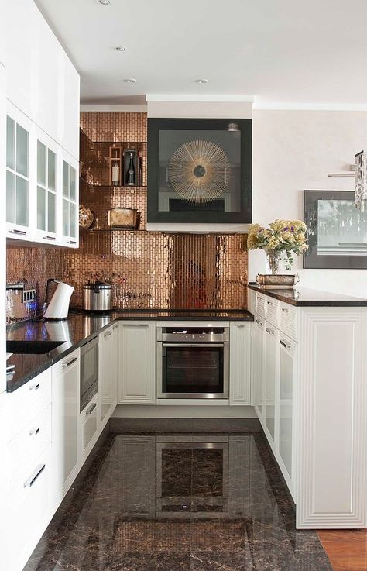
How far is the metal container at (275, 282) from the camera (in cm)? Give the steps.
Endpoints: (256, 281), (298, 280)
True size ≈ 33.9 cm
Apparent size = √((298 − 256)² + (281 − 280)²) = 42 px
Focal length ≈ 560 px
Depth = focal length × true size ÷ apparent size = 560 × 33.9 ÷ 42 = 452.0 cm
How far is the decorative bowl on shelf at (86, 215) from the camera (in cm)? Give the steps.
Endpoints: (84, 206), (84, 229)
True size ≈ 20.7 cm
Apparent size = 229 − 206 = 23 px
Depth = focal length × true size ÷ apparent size = 560 × 20.7 ÷ 23 = 504.0 cm
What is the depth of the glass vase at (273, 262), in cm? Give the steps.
Endpoints: (272, 250), (275, 274)
True size ≈ 19.8 cm
Apparent size = √((275 − 272)² + (274 − 250)²) = 24 px
Depth = focal length × true size ÷ apparent size = 560 × 19.8 ÷ 24 = 462.0 cm
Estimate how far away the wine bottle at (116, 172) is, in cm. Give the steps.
Endpoints: (115, 162), (115, 186)
True size ≈ 21.2 cm
Apparent size = 186 − 162 = 24 px
Depth = focal length × true size ÷ apparent size = 560 × 21.2 ÷ 24 = 494.7 cm
